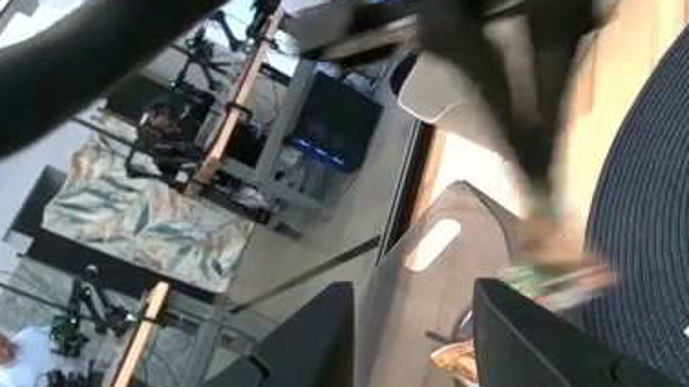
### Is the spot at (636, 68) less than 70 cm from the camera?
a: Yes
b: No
a

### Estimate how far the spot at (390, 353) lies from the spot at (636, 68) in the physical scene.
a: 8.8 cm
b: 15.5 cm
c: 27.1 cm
c

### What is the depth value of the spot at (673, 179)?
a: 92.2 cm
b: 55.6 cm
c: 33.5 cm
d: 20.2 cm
c

